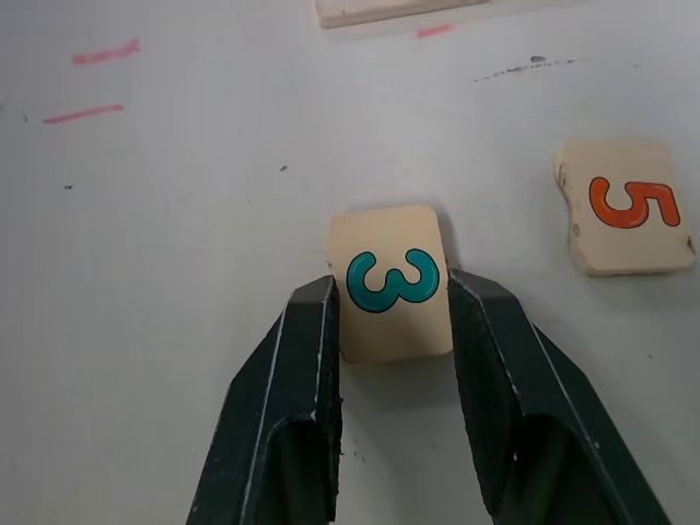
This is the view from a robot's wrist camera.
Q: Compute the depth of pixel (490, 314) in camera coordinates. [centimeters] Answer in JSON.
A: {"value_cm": 7.4}
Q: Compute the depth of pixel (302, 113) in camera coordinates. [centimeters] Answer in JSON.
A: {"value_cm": 12.3}
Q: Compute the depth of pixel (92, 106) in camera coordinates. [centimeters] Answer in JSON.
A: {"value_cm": 12.8}
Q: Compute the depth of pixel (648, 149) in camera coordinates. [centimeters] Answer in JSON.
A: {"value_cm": 11.1}
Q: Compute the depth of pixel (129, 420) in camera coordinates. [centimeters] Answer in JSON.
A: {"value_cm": 9.7}
